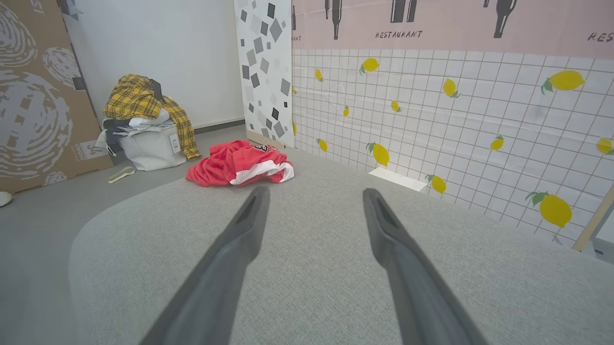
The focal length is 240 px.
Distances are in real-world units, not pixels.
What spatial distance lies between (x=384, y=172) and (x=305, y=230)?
75.2 centimetres

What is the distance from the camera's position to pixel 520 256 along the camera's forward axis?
303 mm

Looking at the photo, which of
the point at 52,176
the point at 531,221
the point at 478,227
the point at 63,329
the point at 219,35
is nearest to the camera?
the point at 478,227

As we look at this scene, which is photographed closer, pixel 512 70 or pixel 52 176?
pixel 512 70

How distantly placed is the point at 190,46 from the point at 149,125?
81.0cm

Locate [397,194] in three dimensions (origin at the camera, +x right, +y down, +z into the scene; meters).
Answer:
(0.167, 0.044, 0.439)

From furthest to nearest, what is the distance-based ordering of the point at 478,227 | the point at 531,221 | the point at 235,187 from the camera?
the point at 531,221 → the point at 235,187 → the point at 478,227

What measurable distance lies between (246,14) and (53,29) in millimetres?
971

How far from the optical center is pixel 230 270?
7.7 cm

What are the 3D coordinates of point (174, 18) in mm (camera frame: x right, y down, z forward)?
(-889, -1027, 1563)

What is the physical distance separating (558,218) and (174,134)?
1701 millimetres

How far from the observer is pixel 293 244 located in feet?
1.059

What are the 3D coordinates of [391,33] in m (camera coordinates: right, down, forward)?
(0.305, -0.497, 0.852)

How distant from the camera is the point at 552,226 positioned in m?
0.683

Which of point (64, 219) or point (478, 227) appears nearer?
point (478, 227)

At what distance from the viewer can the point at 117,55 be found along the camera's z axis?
1.429 metres

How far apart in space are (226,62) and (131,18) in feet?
2.159

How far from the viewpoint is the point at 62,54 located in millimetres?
1131

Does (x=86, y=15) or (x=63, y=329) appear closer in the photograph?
(x=63, y=329)

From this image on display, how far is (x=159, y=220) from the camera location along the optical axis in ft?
1.279

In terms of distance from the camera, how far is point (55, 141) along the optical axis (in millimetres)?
1211

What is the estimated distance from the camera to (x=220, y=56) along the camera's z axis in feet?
6.081

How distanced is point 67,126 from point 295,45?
1.283m
